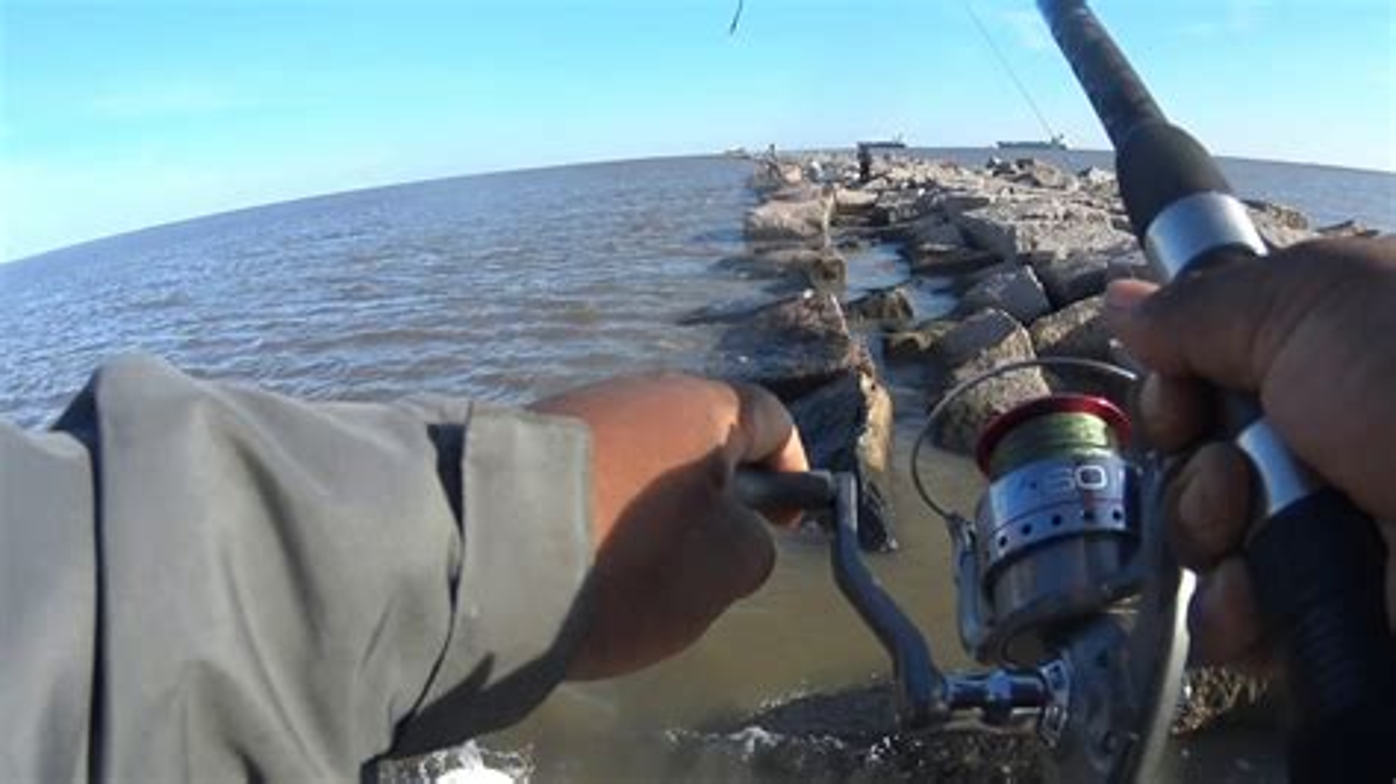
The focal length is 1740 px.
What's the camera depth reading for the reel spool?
419mm

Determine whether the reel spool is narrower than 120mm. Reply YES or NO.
YES

